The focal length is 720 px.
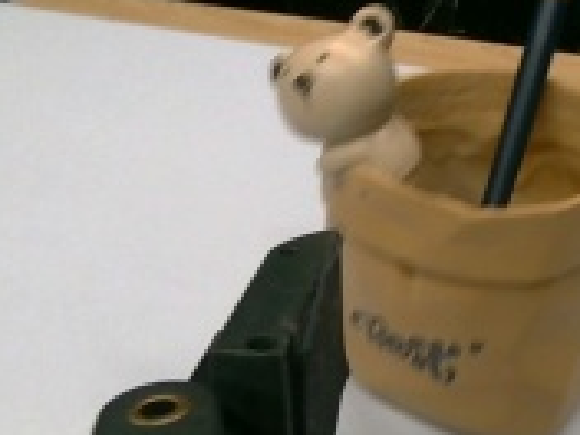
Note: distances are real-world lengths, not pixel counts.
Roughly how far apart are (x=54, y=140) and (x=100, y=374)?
189mm

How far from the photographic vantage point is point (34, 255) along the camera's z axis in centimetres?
30.3

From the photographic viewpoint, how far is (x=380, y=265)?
16.4 cm

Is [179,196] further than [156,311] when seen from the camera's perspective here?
Yes

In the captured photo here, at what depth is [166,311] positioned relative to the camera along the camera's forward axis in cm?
25.7

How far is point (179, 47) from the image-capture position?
0.48m

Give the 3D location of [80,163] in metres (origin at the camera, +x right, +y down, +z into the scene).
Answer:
(-0.097, -0.025, 0.366)

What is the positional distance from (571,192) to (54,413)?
0.540ft

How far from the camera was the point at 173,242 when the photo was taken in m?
0.29

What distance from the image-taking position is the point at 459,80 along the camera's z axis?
197 mm

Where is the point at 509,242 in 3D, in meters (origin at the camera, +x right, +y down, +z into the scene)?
(0.045, 0.005, 0.142)

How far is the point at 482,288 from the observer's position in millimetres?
151

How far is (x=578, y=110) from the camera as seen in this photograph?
0.18m

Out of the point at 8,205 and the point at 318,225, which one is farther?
the point at 8,205

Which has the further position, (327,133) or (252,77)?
(252,77)

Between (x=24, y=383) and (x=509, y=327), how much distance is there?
0.516 feet

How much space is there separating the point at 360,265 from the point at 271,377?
0.10m
